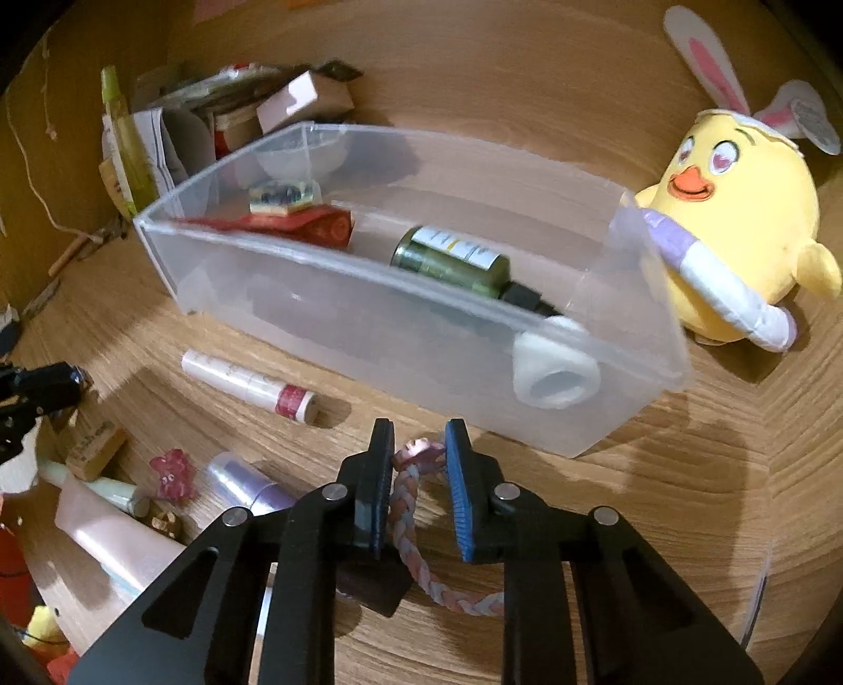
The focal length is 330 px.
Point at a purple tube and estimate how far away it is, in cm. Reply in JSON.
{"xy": [235, 479], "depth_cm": 10.5}
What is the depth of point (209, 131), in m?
0.22
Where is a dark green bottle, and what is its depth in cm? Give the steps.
Pixel: (434, 253)
Endpoints: (400, 241), (509, 278)
Size in pixels = √((509 − 400)² + (278 − 241)²) = 115 px
Actual size ≈ 5.6 cm
Depth = focal length × actual size / size in pixels = 330 × 5.6 / 115 = 16.1 cm
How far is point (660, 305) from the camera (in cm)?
9.5
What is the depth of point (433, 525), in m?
0.11
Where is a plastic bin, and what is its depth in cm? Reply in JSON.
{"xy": [452, 350], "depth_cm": 10.5}
